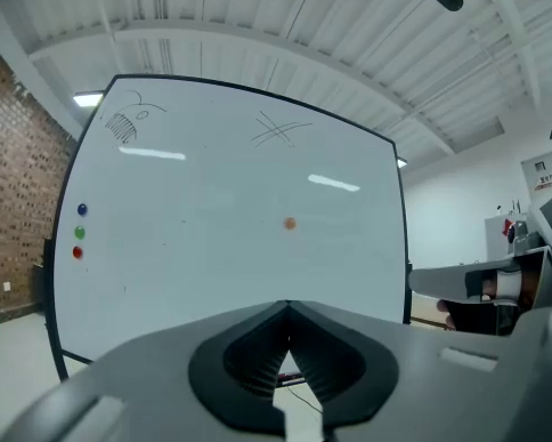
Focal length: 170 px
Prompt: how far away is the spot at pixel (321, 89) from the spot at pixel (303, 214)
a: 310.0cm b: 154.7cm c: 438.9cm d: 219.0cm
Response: d

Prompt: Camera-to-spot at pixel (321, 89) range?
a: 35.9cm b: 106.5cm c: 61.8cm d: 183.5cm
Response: d

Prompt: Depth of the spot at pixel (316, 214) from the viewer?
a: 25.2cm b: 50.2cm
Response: b

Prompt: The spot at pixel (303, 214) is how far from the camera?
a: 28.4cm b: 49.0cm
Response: b

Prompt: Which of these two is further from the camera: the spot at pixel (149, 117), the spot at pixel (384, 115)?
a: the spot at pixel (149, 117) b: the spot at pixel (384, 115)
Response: b

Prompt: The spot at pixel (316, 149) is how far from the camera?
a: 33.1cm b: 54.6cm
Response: b

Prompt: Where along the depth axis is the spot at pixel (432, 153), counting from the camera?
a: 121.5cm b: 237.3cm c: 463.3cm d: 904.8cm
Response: b

